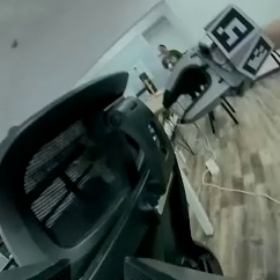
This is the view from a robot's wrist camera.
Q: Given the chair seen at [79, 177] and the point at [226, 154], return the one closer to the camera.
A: the chair seen at [79, 177]
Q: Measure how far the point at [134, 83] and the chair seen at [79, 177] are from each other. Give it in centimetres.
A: 394.7 centimetres
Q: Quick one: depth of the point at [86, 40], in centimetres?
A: 325.4 centimetres
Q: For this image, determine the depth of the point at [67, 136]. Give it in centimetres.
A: 17.6 centimetres
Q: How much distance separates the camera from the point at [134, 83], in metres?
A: 3.919 metres
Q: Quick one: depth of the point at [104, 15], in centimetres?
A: 298.6 centimetres
